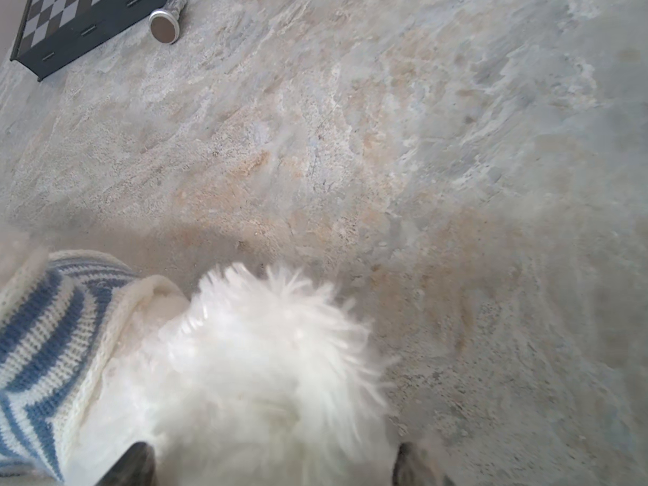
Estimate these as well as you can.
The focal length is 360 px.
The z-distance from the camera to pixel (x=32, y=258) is 11.6 cm.
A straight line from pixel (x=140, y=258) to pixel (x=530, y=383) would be 26.5 cm long.
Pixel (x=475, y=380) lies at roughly 17.9 cm from the camera.
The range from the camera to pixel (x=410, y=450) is 9.0 cm.
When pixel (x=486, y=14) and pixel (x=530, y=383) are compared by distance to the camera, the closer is pixel (x=530, y=383).
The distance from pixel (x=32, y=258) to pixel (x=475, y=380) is 19.3 cm.
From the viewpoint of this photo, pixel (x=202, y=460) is 8.6 cm away.
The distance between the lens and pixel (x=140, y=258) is 27.5 cm.
